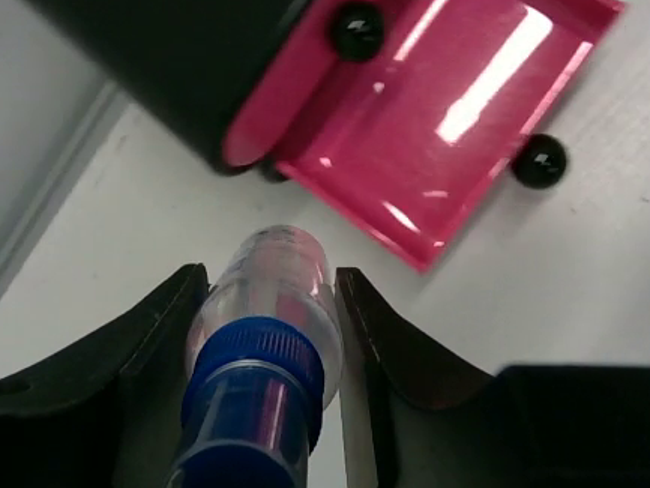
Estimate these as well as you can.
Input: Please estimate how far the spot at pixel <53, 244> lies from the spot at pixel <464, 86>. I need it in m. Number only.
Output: 0.405
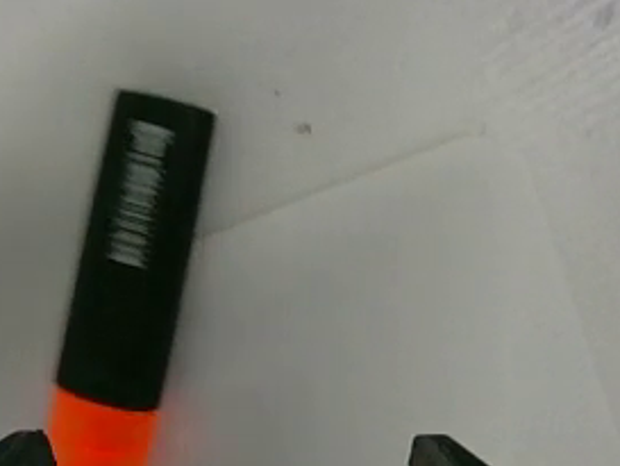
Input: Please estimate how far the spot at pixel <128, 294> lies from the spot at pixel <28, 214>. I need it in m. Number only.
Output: 0.036
